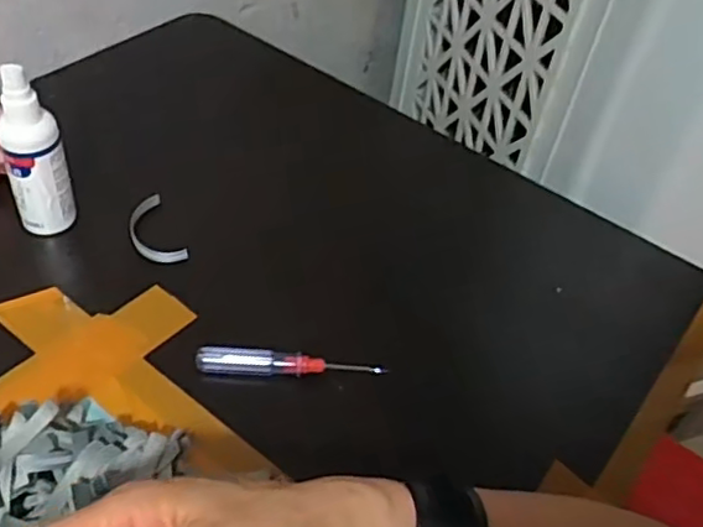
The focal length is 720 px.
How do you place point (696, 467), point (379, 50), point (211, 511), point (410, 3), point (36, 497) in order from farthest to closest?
1. point (379, 50)
2. point (410, 3)
3. point (696, 467)
4. point (36, 497)
5. point (211, 511)

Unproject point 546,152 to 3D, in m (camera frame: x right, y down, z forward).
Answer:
(0.209, -0.119, 0.785)

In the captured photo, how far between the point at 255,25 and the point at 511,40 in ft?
1.007

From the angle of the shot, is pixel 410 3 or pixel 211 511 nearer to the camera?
pixel 211 511

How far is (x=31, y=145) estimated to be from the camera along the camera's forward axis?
0.474 metres

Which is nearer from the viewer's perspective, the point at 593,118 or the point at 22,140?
the point at 22,140

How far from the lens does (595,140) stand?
0.725 m

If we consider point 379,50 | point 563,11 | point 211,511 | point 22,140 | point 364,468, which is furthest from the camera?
point 379,50

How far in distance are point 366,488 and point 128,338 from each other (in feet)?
0.689

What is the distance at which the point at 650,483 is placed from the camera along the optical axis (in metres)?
0.831

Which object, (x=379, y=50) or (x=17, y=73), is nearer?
(x=17, y=73)

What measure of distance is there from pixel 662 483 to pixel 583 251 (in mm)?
353

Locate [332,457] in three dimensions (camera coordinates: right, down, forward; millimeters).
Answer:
(-16, 165, 614)

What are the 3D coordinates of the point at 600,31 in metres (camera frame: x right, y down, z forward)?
(0.226, -0.211, 0.665)

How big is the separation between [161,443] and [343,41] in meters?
0.833

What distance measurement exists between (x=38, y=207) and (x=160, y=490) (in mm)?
286

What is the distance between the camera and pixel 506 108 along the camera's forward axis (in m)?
0.835

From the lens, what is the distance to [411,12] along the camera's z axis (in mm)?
999

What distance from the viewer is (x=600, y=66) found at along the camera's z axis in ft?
2.230

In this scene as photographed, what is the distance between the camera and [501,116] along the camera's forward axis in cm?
84.6

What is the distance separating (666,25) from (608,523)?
441mm

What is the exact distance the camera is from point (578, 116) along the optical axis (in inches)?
28.65

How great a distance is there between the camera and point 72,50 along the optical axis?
0.684m
